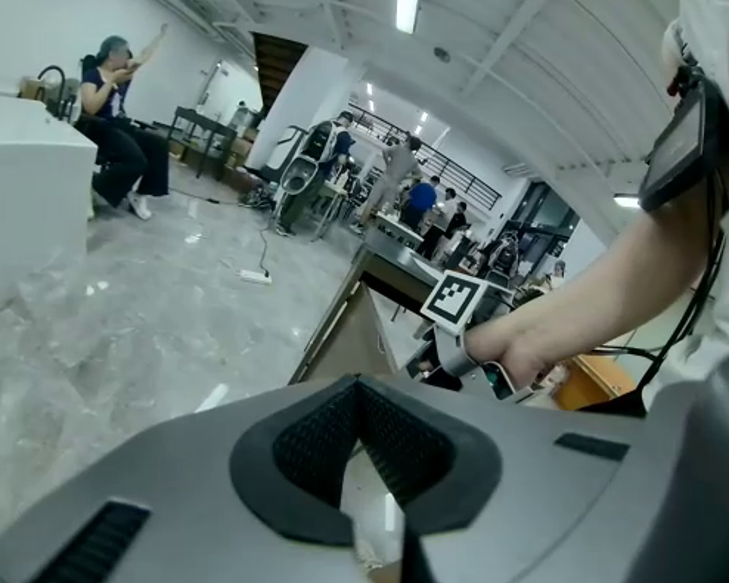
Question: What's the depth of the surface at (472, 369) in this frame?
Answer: Roughly 20.5 cm.

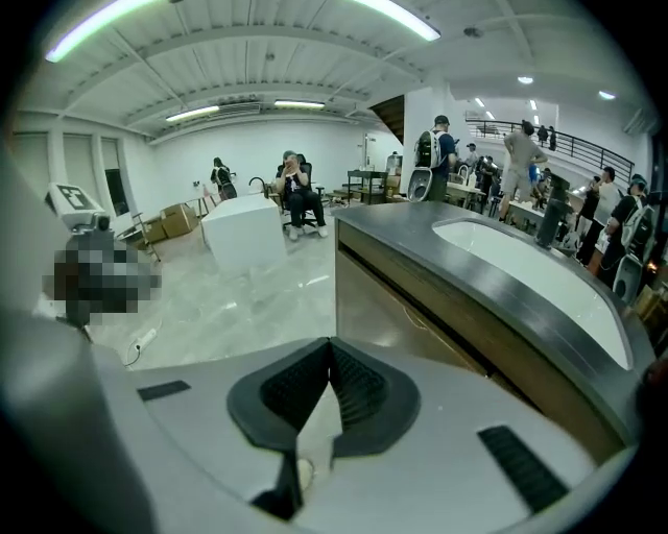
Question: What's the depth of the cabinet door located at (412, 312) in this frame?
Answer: Roughly 21.5 cm.

